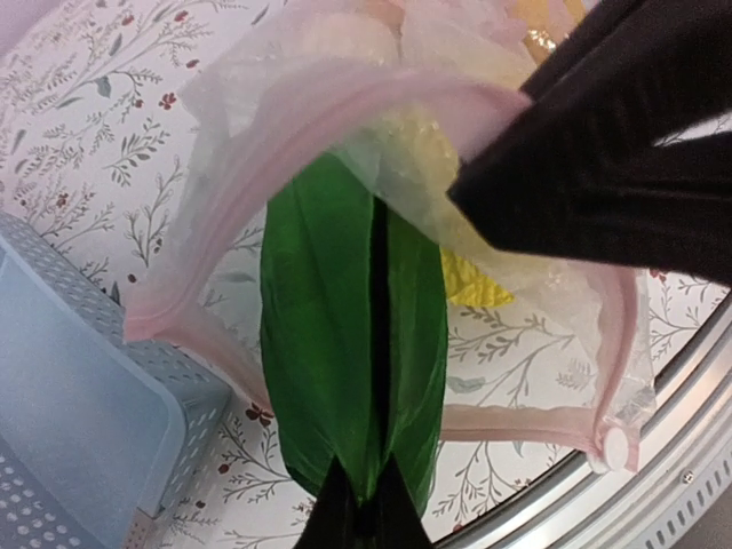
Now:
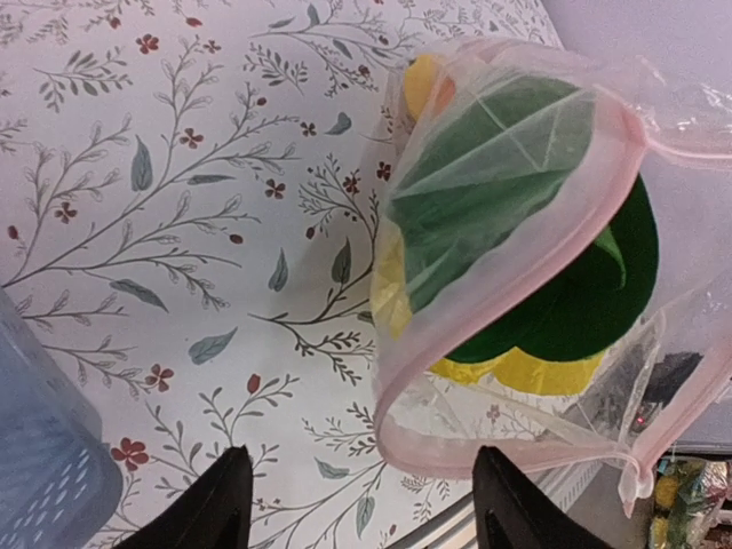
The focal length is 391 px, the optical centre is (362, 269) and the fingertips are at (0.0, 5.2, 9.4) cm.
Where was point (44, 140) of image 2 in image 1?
[128, 207]
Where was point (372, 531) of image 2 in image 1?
[534, 444]
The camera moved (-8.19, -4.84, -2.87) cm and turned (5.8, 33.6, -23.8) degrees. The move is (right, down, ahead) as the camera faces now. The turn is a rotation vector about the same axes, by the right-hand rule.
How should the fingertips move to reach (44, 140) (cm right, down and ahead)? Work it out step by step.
Match in image 1: (128, 207)
Lens distortion: too large to triangulate
Depth ≈ 16.2 cm
Right of the camera ≈ -18.0 cm
Down from the camera ≈ -7.3 cm
From the fingertips = (right, down, depth) - fingertips = (-18.0, -7.3, 16.2) - (0.0, 5.2, 9.4) = (-18.0, -12.5, 6.8) cm
Between the fingers? no
